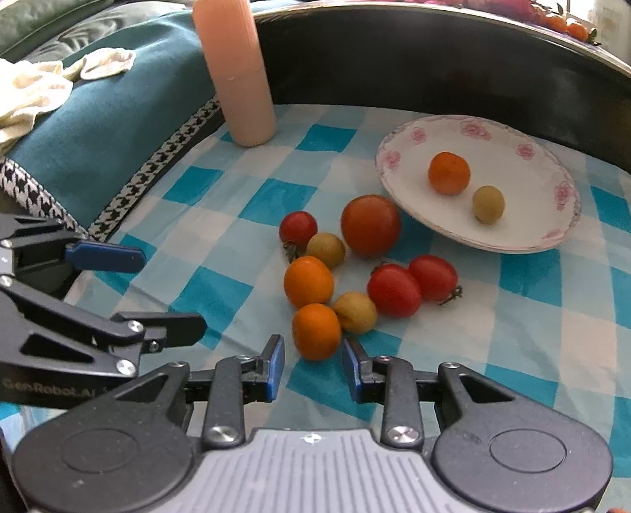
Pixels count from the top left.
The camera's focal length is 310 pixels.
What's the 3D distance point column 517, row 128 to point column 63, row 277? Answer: 21.1 in
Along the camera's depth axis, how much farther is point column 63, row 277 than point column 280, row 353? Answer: 5.0 in
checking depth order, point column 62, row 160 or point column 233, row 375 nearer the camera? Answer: point column 233, row 375
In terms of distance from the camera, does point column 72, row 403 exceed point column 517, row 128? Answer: no
